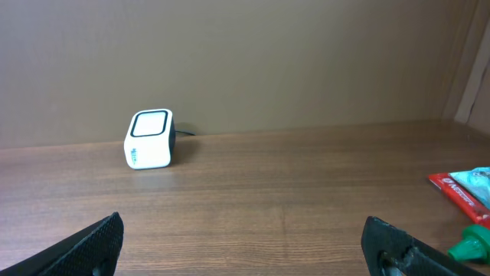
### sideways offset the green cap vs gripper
Close to 25.1 centimetres right.

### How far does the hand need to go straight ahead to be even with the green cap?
Roughly 12.5 centimetres.

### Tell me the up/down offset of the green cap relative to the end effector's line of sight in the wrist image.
Nudge it 15.4 centimetres down.

